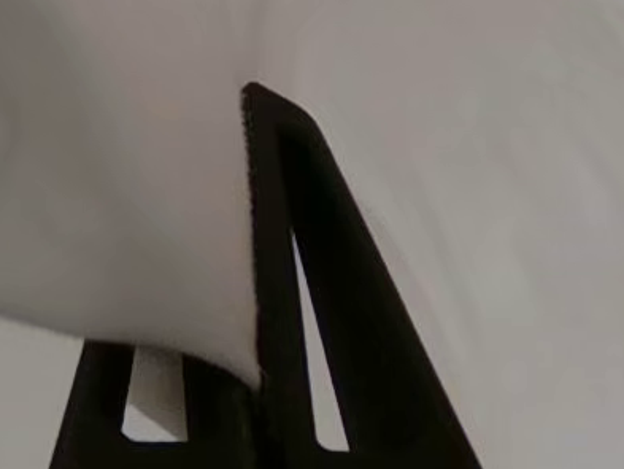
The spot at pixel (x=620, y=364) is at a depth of 533 millimeters.
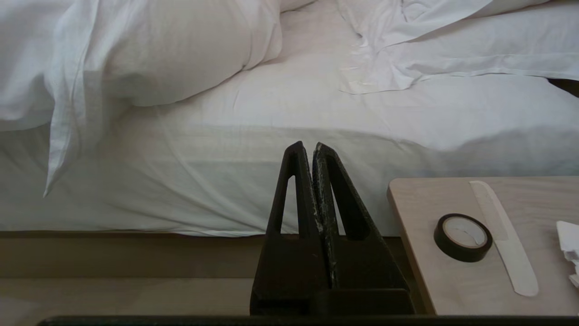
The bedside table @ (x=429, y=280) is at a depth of 302 millimeters.
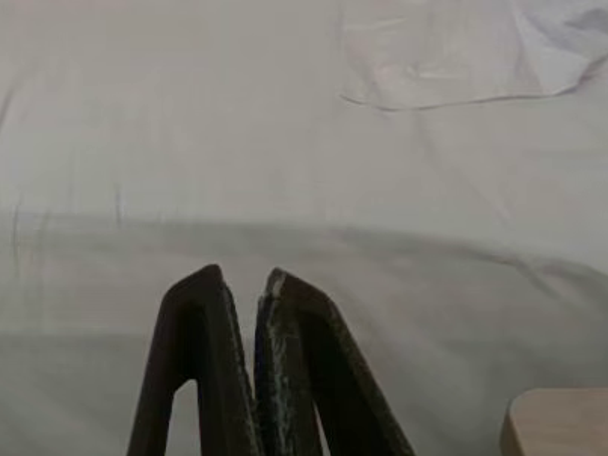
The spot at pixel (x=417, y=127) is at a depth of 492 millimeters.
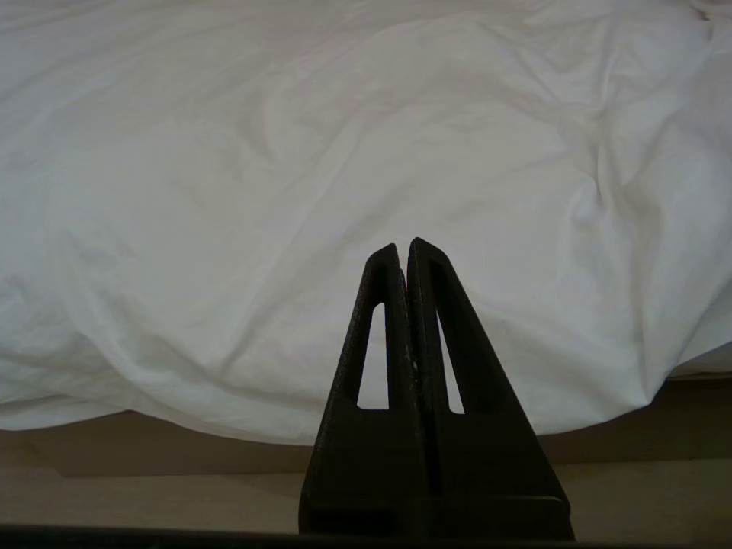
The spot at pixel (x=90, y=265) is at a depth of 399 millimeters.
